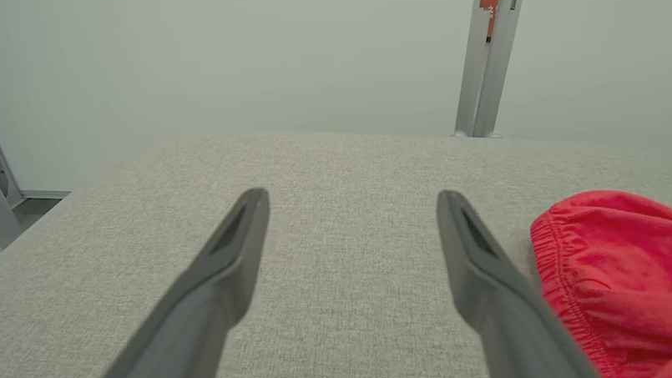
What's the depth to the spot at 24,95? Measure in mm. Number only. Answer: 816
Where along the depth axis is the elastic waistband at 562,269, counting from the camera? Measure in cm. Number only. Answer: 23.1
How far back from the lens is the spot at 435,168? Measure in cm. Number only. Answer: 39.6
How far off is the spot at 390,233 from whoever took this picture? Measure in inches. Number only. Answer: 12.1
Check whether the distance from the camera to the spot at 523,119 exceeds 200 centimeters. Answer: Nope
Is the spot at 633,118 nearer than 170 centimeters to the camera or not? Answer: Yep
